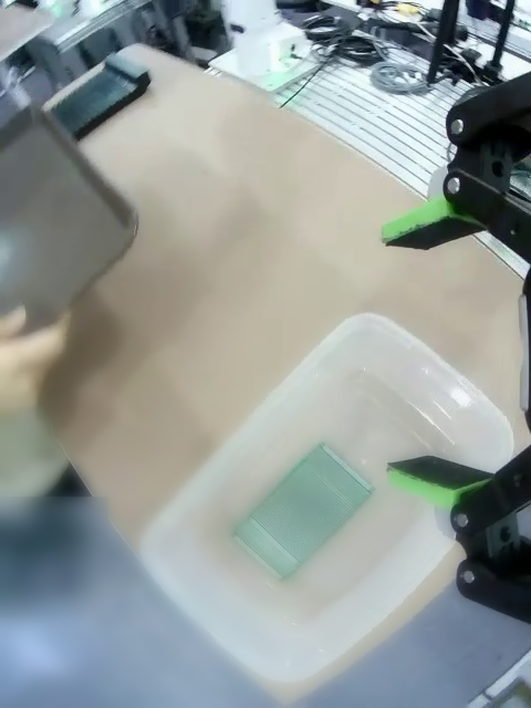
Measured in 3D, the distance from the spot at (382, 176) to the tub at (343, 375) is 30.4 cm.
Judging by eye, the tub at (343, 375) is 44.9 cm from the camera.
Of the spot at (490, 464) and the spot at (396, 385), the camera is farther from the spot at (396, 385).
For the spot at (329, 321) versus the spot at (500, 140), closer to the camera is the spot at (500, 140).
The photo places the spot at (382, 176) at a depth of 52.7 cm.
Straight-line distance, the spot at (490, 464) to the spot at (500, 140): 32.9 cm.
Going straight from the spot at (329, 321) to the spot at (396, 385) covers 10.9 cm.
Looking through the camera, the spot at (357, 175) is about 53.2 cm away.
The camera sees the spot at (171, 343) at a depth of 48.9 cm.
